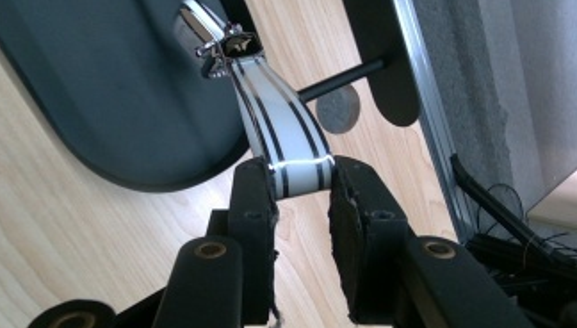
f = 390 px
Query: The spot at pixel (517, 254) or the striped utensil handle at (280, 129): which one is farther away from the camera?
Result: Of the pair the spot at pixel (517, 254) and the striped utensil handle at (280, 129), the one farther out is the spot at pixel (517, 254).
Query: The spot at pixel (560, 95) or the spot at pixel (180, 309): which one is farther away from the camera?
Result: Of the pair the spot at pixel (560, 95) and the spot at pixel (180, 309), the one farther out is the spot at pixel (560, 95).
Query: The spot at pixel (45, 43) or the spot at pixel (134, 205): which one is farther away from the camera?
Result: Of the pair the spot at pixel (45, 43) and the spot at pixel (134, 205), the one farther out is the spot at pixel (134, 205).
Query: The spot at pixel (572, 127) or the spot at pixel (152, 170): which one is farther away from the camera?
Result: Of the pair the spot at pixel (572, 127) and the spot at pixel (152, 170), the one farther out is the spot at pixel (572, 127).
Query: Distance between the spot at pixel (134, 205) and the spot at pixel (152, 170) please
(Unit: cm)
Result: The direct distance between the spot at pixel (134, 205) and the spot at pixel (152, 170) works out to 3.0 cm.
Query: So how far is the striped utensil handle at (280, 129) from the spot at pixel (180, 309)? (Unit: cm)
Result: Between the striped utensil handle at (280, 129) and the spot at pixel (180, 309), the distance is 6.6 cm.
